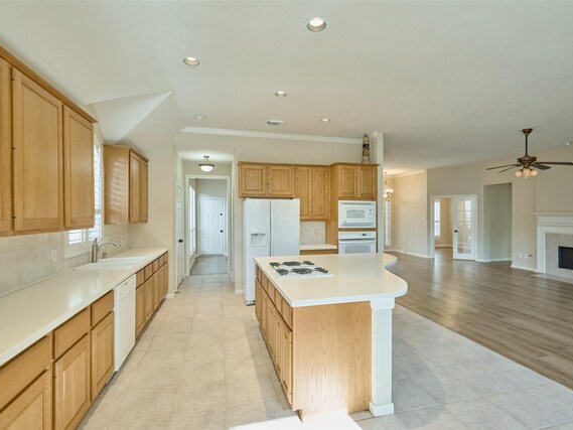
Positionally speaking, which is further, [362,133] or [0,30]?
[362,133]

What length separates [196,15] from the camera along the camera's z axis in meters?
2.18

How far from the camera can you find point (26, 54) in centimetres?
215

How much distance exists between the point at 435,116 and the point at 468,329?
9.61 feet

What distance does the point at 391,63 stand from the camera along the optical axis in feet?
9.35

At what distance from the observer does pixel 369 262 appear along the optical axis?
10.8ft

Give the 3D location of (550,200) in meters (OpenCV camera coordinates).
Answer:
(6.02, -0.32, 6.72)

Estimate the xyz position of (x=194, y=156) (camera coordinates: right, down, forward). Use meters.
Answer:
(-1.87, -1.20, 6.36)

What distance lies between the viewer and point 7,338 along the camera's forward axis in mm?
1421

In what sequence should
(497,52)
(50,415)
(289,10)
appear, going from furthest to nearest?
(497,52), (289,10), (50,415)

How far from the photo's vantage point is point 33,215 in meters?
1.90

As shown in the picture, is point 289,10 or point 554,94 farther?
point 554,94

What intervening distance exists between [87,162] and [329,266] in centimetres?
238

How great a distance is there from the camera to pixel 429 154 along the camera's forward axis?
7181mm

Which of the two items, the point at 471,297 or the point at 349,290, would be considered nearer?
the point at 349,290

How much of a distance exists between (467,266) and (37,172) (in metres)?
8.87

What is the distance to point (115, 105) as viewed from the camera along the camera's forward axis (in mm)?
3533

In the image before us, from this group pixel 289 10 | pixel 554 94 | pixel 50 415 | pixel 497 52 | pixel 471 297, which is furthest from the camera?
pixel 471 297

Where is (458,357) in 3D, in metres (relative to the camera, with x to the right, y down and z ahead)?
(1.68, 1.39, 2.91)

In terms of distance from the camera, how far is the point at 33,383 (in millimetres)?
1516

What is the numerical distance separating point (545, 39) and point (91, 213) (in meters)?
4.09

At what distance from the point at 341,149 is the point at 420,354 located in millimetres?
3819

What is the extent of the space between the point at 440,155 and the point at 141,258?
22.5 ft
